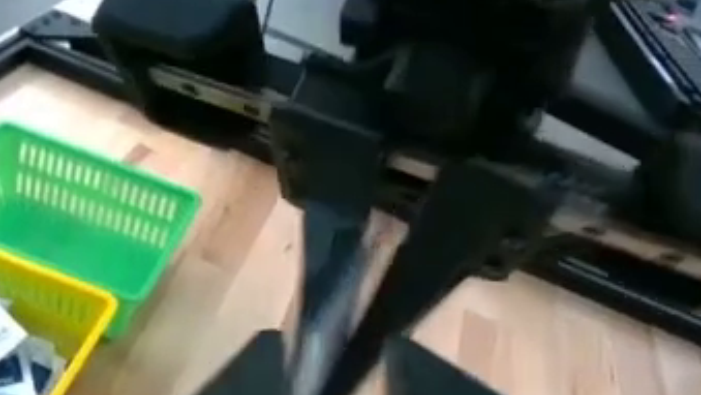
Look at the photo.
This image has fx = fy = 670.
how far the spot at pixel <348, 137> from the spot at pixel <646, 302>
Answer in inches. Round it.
Around 21 inches, point to point.
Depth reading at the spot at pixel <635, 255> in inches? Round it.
7 inches.
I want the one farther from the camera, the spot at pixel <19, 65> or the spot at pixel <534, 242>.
The spot at pixel <19, 65> is further.
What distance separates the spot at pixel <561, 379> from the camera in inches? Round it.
Somewhere near 21 inches.
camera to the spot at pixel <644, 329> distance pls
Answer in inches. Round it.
Looks like 25 inches.
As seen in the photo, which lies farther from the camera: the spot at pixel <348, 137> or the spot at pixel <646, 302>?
The spot at pixel <646, 302> is more distant.
